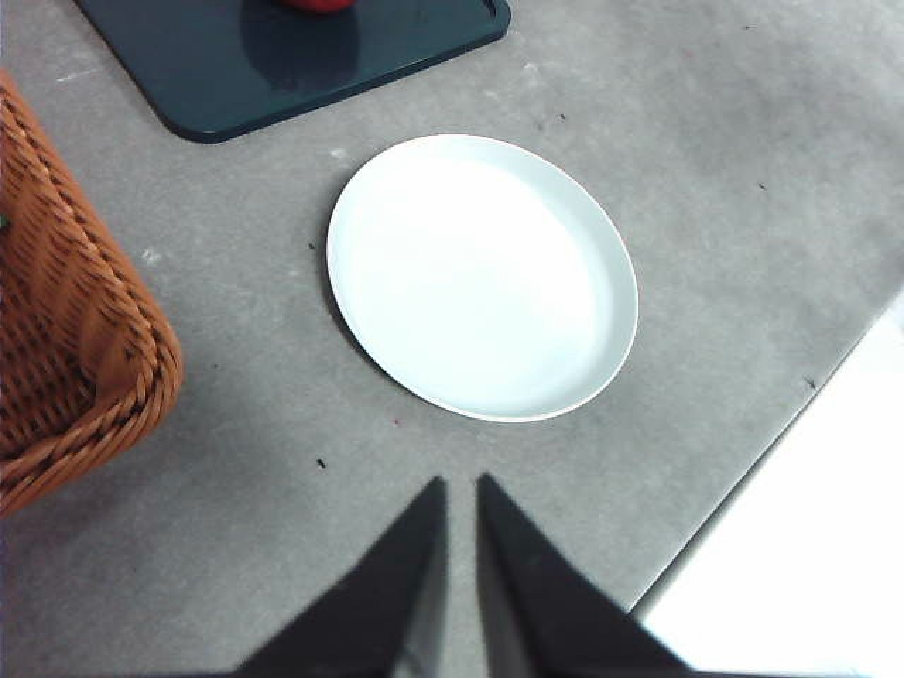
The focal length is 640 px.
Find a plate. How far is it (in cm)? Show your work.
Location: (370, 302)
Endpoints: (339, 195), (623, 361)
Size in pixels = √((623 - 339)² + (361 - 195)²) = 329 px
True size ≈ 18.7 cm
Depth = focal length · true size / size in pixels = 640 · 18.7 / 329 = 36.4 cm
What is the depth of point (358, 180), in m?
0.37
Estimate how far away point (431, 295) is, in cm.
36.4
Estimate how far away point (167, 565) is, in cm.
27.4
